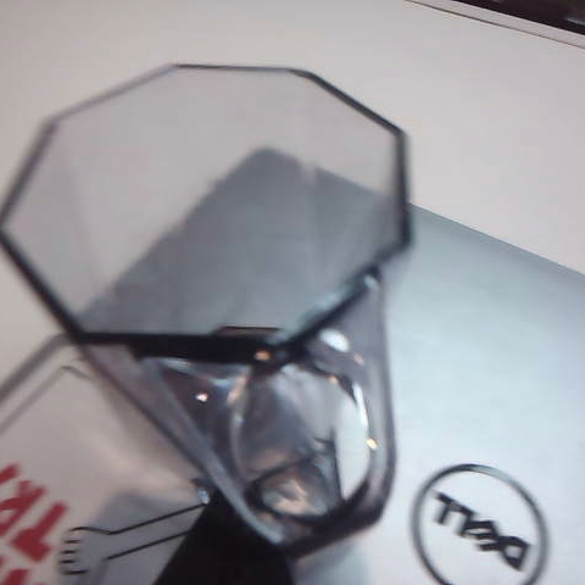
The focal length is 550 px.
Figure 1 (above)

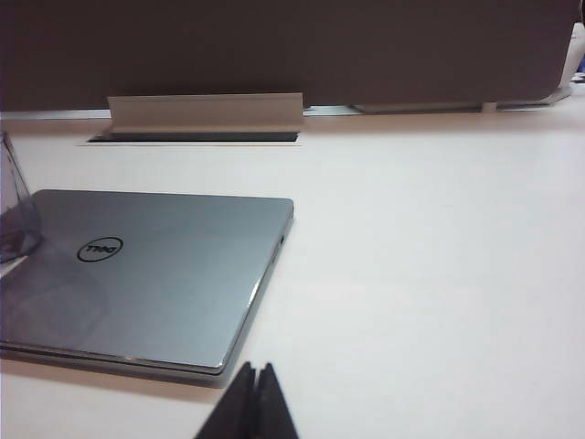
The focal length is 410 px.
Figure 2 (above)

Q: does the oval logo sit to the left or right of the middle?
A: left
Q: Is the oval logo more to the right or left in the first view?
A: right
